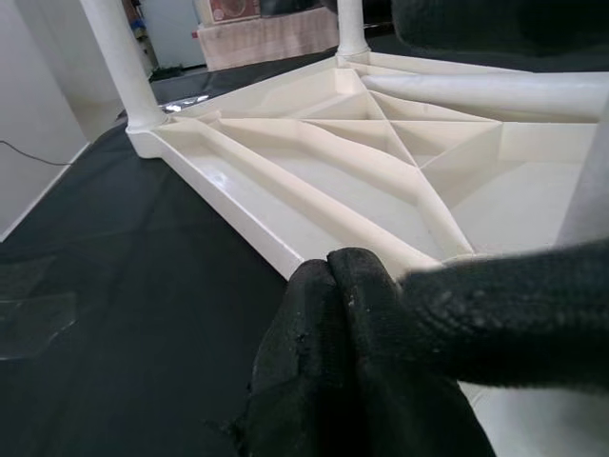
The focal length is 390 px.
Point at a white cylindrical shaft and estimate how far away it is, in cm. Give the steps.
Location: (107, 16)
Endpoints: (108, 66), (138, 55)
Size in the image = √((138 − 108)² + (66 − 55)²) = 32 px
Real size ≈ 3.4 cm
Distance from the camera = focal length × real size ÷ size in the image = 390 × 3.4 ÷ 32 = 41.4 cm
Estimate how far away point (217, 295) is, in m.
0.269
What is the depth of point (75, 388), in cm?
22.8
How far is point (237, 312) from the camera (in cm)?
25.4
